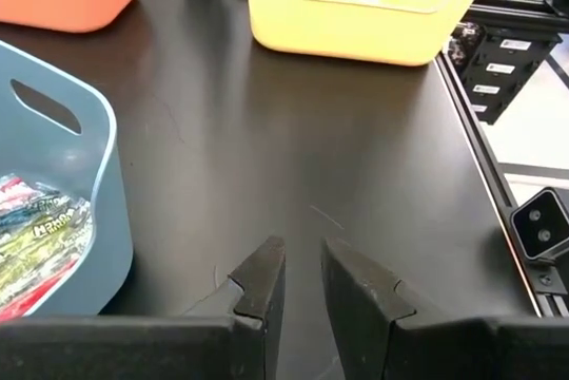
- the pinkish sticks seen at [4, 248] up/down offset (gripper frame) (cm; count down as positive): 6
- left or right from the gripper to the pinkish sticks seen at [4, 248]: left
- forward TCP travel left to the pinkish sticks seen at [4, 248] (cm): 10
